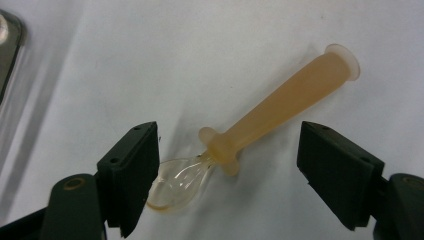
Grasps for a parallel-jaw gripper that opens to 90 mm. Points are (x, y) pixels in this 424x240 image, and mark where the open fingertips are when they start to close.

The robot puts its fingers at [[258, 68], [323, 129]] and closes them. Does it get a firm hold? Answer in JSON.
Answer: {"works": true}

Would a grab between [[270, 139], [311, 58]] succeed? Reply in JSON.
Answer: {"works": false, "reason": "slips"}

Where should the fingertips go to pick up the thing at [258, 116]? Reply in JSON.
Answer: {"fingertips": [[247, 81], [287, 143]]}

